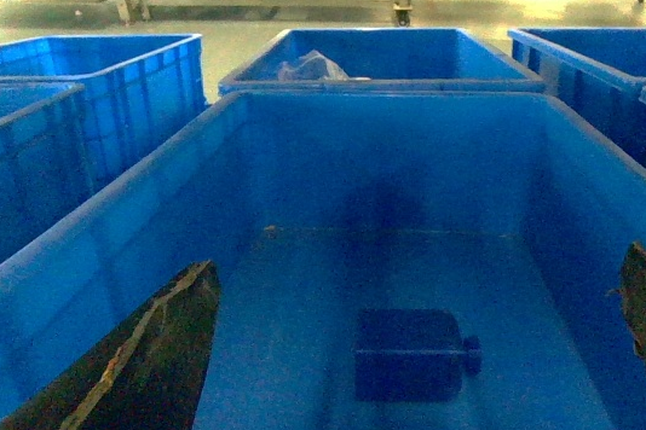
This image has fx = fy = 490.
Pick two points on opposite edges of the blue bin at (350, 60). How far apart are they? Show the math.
True size: about 33.3 cm
Endpoints: (250, 62), (510, 59)
Size in pixels = sqrt((510 - 250)^2 + (62 - 59)^2) = 260 px
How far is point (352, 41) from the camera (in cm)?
92.2
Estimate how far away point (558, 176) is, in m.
0.413
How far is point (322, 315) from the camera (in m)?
0.415
